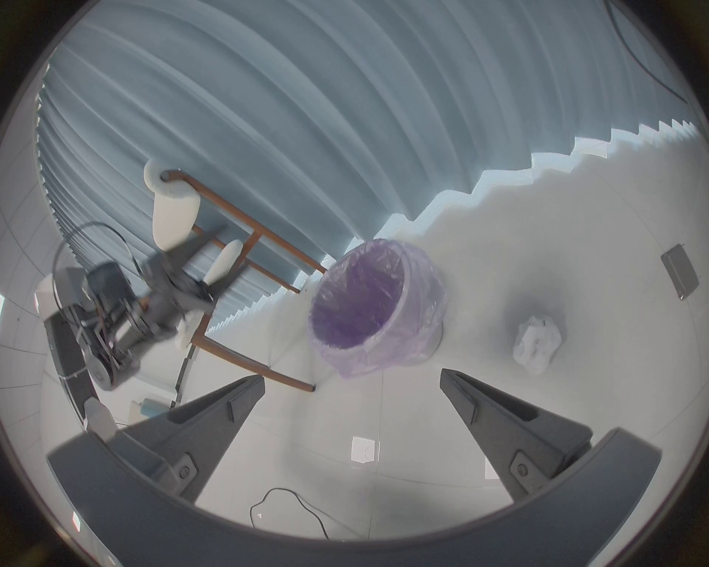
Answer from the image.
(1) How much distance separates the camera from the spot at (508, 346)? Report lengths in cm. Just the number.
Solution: 30.6
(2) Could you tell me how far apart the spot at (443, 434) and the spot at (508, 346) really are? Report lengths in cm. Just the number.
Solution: 21.9
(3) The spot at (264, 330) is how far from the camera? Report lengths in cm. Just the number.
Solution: 107.0
